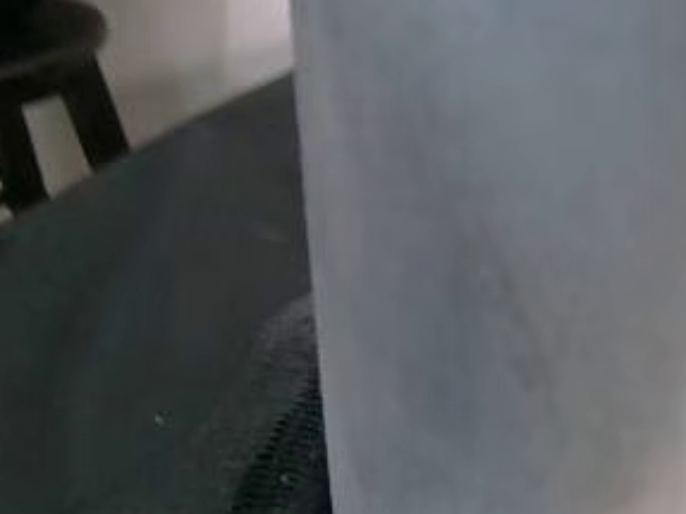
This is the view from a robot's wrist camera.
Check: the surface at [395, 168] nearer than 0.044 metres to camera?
Nope.
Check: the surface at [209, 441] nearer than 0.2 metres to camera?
Yep.
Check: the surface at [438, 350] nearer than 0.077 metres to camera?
Yep.
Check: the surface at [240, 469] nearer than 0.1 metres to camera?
Yep.
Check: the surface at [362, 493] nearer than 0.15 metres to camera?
Yep.
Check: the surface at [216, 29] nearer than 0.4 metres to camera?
Nope.
